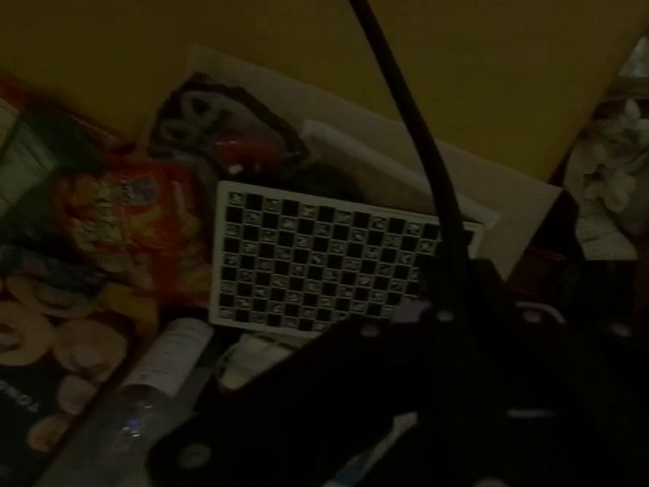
Is it more than 60 inches from the camera to point (60, 380)?
A. Yes
B. No
B. No
Point (279, 111) closer than 58 inches to the lens?
A. No
B. Yes
B. Yes
please estimate depth for point (610, 225)
A. 62.2 inches
B. 12.2 inches
C. 36.2 inches
D. 21.0 inches
C. 36.2 inches
Can you see whether point (26, 28) or point (263, 357) is farther from the camera?
A. point (263, 357)
B. point (26, 28)
A. point (263, 357)
How far into the scene is point (177, 83), counting from the camera?
A. 35.0 inches
B. 8.6 inches
C. 13.8 inches
D. 22.0 inches
D. 22.0 inches
Can you measure point (311, 11) to point (610, 225)?
A. 26.6 inches
B. 17.8 inches
A. 26.6 inches
